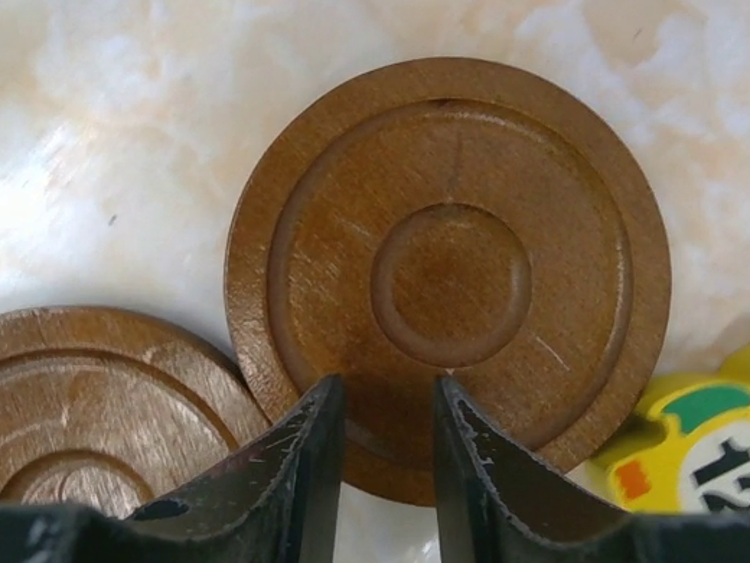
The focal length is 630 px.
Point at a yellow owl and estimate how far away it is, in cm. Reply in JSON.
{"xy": [747, 438], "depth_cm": 15.1}
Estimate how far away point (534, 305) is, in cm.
15.8
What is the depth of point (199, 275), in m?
0.16
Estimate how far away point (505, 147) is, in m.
0.15
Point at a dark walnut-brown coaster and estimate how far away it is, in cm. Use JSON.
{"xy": [446, 238], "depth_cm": 15.7}
